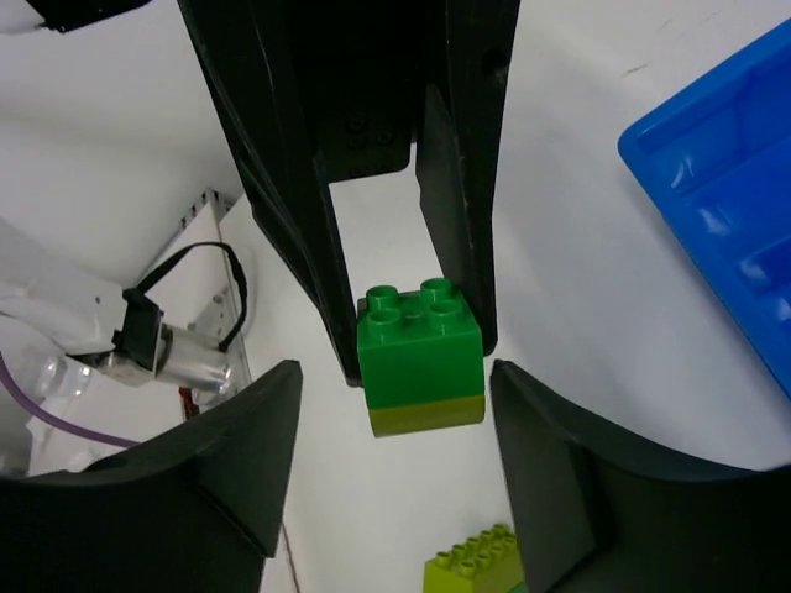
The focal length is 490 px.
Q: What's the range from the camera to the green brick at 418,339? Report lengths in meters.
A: 0.122 m
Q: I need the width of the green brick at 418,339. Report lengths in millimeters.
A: 31 mm
